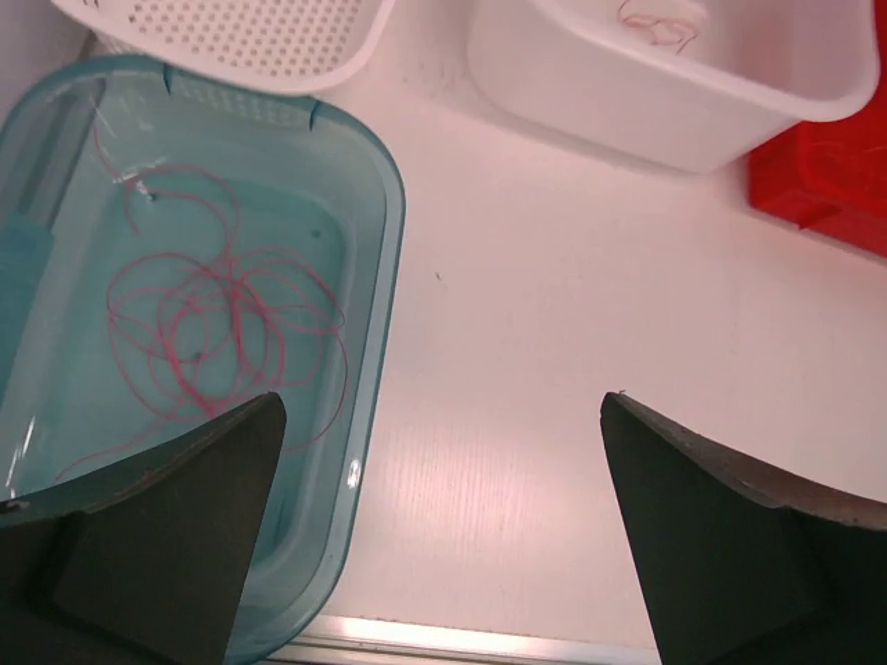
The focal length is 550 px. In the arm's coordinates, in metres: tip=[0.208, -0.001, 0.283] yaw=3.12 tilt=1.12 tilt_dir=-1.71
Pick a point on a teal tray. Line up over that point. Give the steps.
Teal tray: at (315, 183)
Where the gripper would land: (370, 435)
Gap right in the picture ≈ -0.045 m
Gap up in the picture ≈ 0.204 m
Picture right, in the arm's axes = (cos(yaw), sin(yaw)) = (cos(3.12), sin(3.12)) = (-1.000, 0.022)
Picture up, in the arm's axes = (-sin(yaw), cos(yaw)) = (-0.022, -1.000)
Move = gap right × picture right + gap up × picture up = -0.045 × (-1.000, 0.022) + 0.204 × (-0.022, -1.000) = (0.041, -0.205) m
Target = tip + move = (0.208, -0.001) + (0.041, -0.205) = (0.249, -0.206) m
Distance to move = √(0.041² + (-0.205)²) = 0.209 m
Lined up already (within 0.02 m)? 0.209 ≥ 0.02, so no
